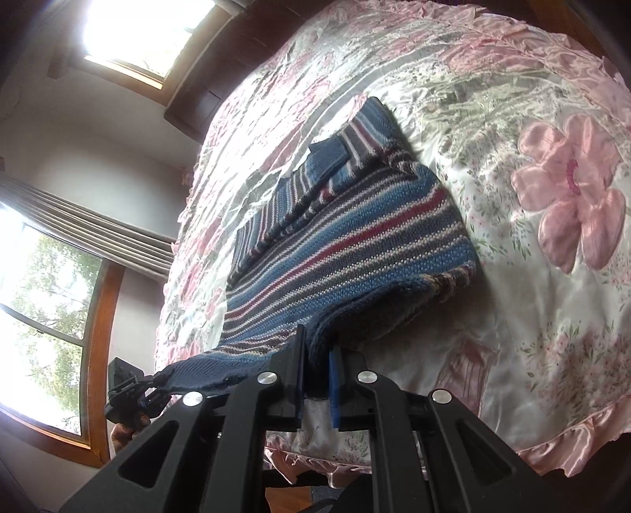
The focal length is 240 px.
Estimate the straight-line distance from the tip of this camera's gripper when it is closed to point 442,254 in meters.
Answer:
0.149

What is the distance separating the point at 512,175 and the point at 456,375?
7.60 inches

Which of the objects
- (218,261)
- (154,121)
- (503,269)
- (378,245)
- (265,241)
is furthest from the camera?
(154,121)

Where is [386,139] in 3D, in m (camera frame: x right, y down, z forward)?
(0.092, -0.168, 0.274)

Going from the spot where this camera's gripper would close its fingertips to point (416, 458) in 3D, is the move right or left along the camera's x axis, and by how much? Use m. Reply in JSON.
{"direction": "right", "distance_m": 0.023}

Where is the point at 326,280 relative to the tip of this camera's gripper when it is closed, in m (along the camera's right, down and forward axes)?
(0.013, -0.021, 0.186)

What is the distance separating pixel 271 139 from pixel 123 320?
1.483 metres

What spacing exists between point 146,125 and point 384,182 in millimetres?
2371

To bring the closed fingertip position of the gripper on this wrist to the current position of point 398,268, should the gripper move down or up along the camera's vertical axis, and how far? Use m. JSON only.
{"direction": "up", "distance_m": 0.037}

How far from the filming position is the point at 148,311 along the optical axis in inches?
54.67

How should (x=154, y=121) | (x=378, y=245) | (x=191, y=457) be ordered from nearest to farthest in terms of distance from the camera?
(x=191, y=457)
(x=378, y=245)
(x=154, y=121)

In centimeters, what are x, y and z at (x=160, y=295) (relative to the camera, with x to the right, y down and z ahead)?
(-110.8, 19.0, 147.7)

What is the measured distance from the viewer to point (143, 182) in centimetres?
165.7

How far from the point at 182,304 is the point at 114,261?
3.447ft

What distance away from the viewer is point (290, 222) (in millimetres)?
434

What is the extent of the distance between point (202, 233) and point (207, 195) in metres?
0.276

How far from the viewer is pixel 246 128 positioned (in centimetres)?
101.6

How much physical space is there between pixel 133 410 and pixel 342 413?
43.1 centimetres

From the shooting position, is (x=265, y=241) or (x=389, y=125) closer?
(x=389, y=125)

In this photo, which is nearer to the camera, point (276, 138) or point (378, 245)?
point (378, 245)

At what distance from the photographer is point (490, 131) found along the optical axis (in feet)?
0.608

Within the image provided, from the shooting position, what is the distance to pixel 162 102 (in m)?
1.387

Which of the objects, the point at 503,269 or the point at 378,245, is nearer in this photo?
the point at 503,269

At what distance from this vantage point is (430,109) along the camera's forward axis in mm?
261

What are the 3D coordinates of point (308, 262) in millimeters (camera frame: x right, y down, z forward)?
(-11, -9, 358)

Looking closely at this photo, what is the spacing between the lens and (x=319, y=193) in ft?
1.296

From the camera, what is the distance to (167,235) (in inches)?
61.41
